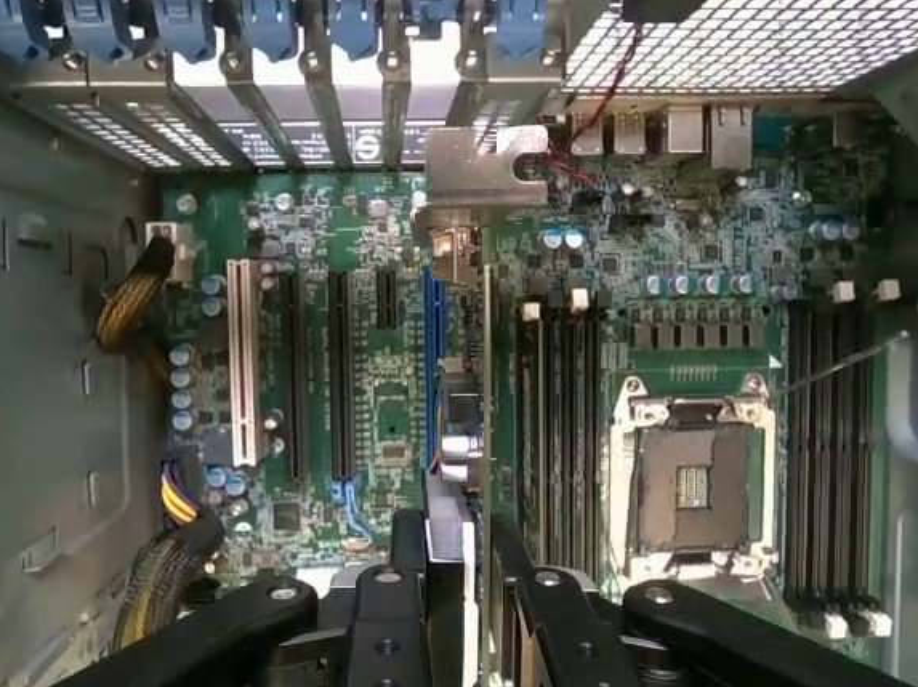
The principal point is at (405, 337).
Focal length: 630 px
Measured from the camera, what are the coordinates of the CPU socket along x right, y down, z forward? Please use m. (0.128, 0.054, 0.279)
